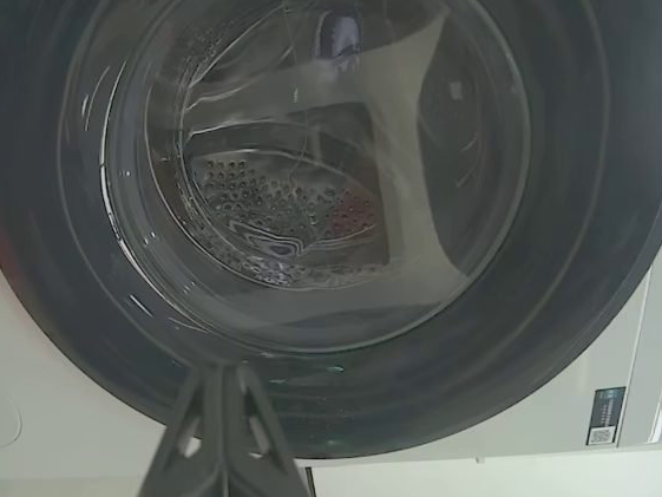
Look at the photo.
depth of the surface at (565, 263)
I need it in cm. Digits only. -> 39.5
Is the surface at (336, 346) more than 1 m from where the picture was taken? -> No
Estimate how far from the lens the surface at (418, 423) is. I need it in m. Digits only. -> 0.443
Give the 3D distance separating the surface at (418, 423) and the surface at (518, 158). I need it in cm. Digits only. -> 19.9
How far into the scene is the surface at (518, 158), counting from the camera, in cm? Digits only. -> 38.9
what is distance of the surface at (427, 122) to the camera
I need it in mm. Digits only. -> 395
